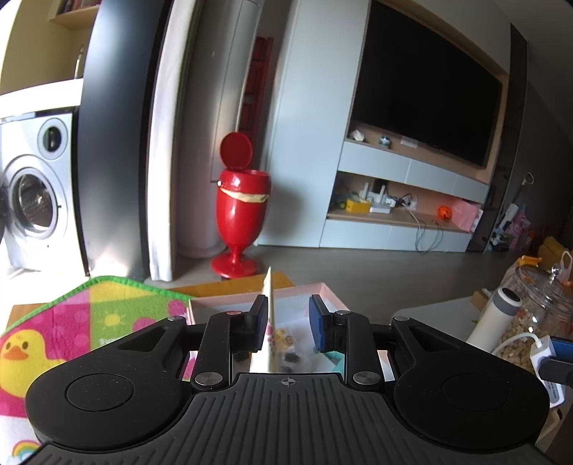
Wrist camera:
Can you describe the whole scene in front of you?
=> You are looking across a colourful patterned surface in a home, with your dark gripper at the bottom of the view and an open box just beyond it. Further back there is a red pedestal-shaped container on the floor, a front-loading washing machine on the left and a large dark screen on the wall. On the right, a clear jar and some other items sit near the edge of the view.
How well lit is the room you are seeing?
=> Brightly lit on the left, dimmer on the right.
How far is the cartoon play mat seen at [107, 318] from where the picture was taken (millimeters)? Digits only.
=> 310
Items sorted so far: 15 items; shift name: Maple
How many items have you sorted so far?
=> You have sorted 15 items so far.
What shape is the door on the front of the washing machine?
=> The washing machine's door is round.
